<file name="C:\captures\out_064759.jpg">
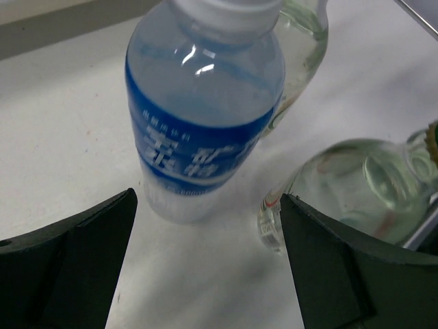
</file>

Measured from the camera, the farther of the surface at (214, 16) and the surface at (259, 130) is the surface at (259, 130).
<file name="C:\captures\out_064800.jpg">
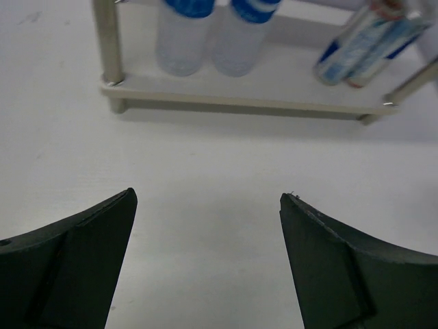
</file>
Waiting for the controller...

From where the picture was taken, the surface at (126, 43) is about 37.6 cm away.
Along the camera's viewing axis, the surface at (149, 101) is 42.2 cm out.
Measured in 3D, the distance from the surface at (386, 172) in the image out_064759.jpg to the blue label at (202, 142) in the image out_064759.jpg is 8.9 cm.
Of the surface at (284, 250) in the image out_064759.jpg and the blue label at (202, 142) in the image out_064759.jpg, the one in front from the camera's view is the blue label at (202, 142) in the image out_064759.jpg.
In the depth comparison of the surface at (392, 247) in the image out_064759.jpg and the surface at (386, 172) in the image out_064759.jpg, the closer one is the surface at (392, 247) in the image out_064759.jpg.
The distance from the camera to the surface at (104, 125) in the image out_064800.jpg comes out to 38.9 cm.
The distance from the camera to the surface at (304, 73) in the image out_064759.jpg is 18.1 cm.
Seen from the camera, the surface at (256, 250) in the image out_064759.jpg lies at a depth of 23.4 cm.
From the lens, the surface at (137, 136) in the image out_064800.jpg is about 39.5 cm away.
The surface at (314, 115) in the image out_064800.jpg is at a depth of 49.5 cm.
